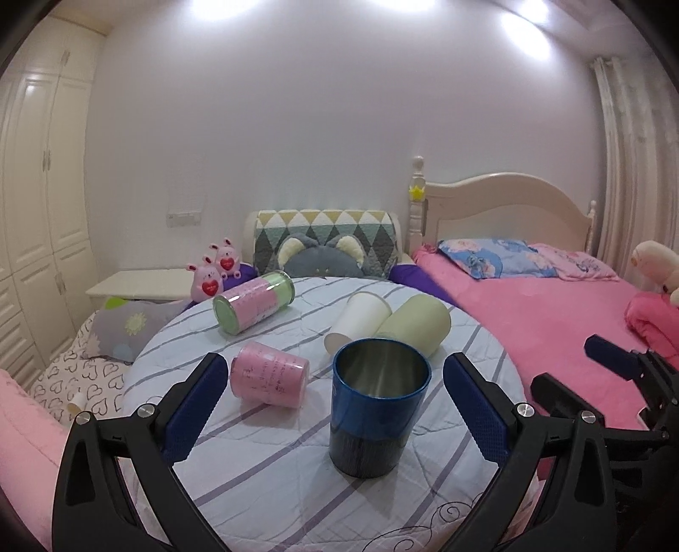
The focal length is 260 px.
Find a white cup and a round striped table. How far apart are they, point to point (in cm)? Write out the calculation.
White cup: pixel (360, 320), depth ≈ 32.5 cm
Round striped table: pixel (272, 480), depth ≈ 16.5 cm
Offset across the image ≈ 14.2 cm
Depth offset = 32.5 - 16.5 = 16.0 cm
Distance = sqrt(offset across the image^2 + depth offset^2) = sqrt(14.2^2 + 16.0^2) = 21.4 cm
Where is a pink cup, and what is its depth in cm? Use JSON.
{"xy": [270, 375], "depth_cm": 23.1}
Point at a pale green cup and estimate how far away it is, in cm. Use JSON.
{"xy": [418, 324], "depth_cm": 29.8}
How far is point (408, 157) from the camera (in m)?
1.22
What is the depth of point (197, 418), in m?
0.08
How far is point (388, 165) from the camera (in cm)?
123.7
